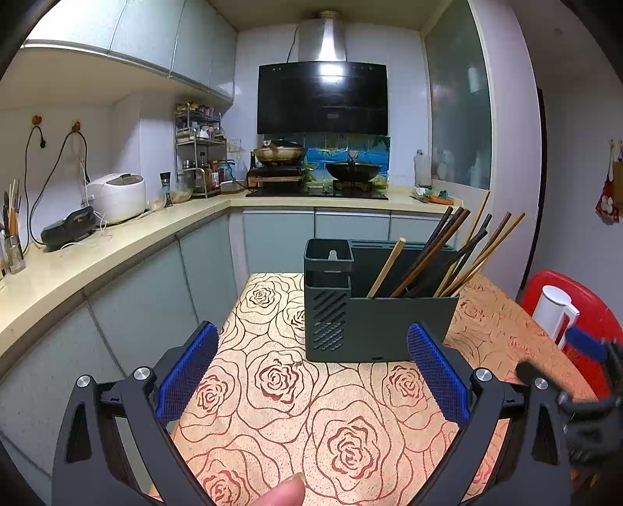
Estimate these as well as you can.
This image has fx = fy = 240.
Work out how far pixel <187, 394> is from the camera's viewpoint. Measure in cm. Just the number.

7.3

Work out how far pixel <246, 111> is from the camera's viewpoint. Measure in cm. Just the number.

145.4

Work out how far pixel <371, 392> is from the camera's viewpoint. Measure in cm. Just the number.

27.2

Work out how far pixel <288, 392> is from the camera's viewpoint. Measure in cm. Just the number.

27.7

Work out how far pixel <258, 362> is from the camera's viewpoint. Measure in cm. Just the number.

32.5

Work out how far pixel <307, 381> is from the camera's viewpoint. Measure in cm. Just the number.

29.5

